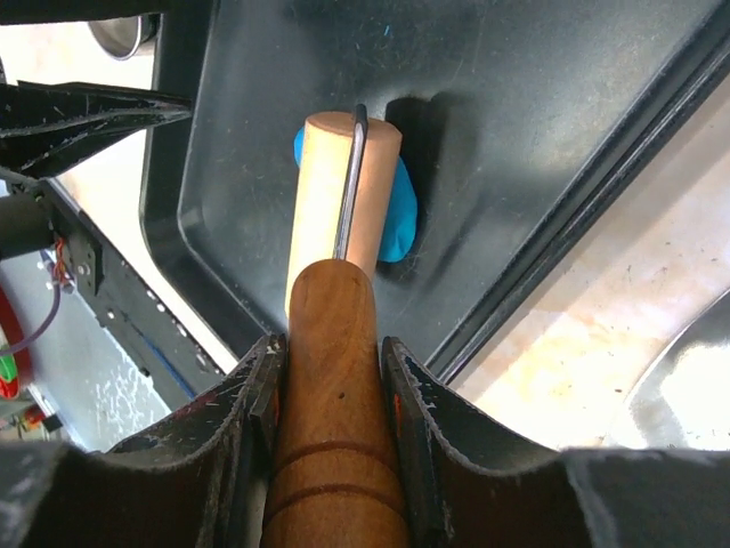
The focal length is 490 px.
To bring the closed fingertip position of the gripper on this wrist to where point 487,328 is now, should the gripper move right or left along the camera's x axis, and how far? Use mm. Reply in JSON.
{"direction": "right", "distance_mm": 64}

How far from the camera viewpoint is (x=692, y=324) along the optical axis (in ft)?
0.577

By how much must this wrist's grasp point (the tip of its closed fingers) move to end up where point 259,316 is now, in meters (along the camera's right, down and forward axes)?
(-0.066, 0.009, 0.197)

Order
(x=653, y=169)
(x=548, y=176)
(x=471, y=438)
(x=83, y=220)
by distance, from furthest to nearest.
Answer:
1. (x=83, y=220)
2. (x=548, y=176)
3. (x=653, y=169)
4. (x=471, y=438)

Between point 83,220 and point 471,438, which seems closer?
point 471,438

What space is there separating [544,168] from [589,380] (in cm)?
9.0

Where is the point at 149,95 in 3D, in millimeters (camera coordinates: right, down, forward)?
(-96, -80, 216)

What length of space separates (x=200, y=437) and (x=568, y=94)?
0.543 feet

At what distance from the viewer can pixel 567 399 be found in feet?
0.710

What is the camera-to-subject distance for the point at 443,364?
0.247 meters

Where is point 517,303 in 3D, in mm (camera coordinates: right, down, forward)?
(64, 12, 210)

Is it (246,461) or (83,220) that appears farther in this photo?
(83,220)

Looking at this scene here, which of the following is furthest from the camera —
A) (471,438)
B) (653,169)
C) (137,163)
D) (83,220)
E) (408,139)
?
(83,220)

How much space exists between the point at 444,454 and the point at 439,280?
173mm

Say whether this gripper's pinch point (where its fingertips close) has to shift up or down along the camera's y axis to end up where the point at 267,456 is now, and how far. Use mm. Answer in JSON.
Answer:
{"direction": "down", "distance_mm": 18}

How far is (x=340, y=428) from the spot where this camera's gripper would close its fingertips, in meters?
0.047

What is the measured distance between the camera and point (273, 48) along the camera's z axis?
25.4 centimetres

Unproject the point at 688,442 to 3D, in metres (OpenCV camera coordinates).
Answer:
(0.124, 0.064, 0.190)

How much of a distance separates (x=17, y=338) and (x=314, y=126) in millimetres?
809

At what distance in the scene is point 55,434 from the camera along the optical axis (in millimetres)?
809

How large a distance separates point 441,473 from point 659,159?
14.7 centimetres

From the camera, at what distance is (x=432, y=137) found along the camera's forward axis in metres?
0.214

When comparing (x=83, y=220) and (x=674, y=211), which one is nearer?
(x=674, y=211)

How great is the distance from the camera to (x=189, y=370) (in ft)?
1.457

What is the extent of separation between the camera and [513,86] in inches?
7.33

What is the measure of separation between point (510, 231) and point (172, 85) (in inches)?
8.55

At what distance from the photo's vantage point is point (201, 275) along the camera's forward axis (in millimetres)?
364
